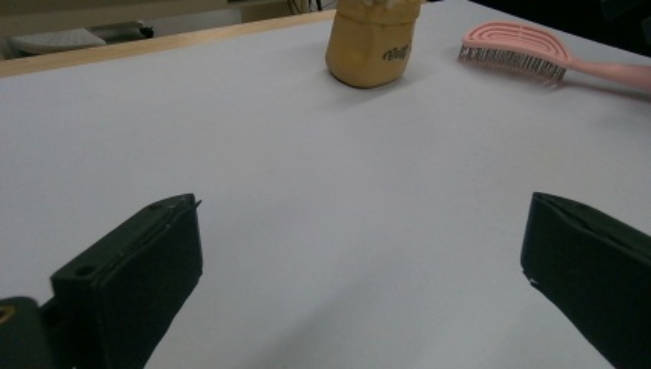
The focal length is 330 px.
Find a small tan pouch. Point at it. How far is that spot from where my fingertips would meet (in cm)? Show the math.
Where the fingertips would meet: at (354, 206), depth ≈ 11.4 cm
Small tan pouch: at (372, 48), depth ≈ 29.5 cm
Ahead = object depth - fingertip depth = 29.5 - 11.4 = 18.1 cm
Right of the fingertips ≈ 3.2 cm
Down from the fingertips ≈ -12.8 cm
Straight-line distance = √(ahead² + right² + down²) = √(18.1² + 3.2² + (-12.8)²) = 22.4 cm
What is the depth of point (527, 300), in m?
0.169
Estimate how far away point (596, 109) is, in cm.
33.4
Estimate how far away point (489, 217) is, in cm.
21.1
